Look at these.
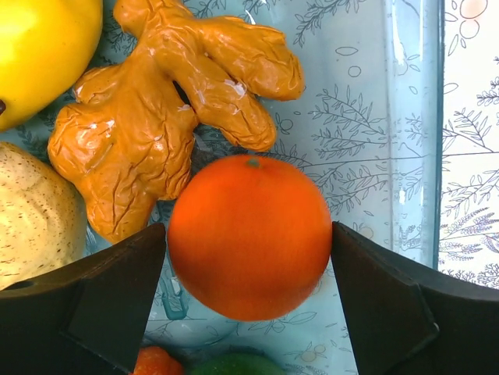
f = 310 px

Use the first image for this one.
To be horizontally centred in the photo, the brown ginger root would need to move right.
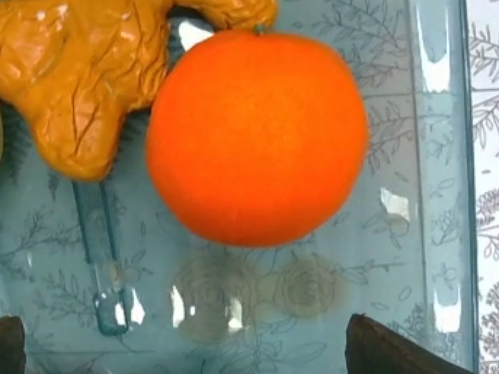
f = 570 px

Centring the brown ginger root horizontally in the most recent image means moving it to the right.
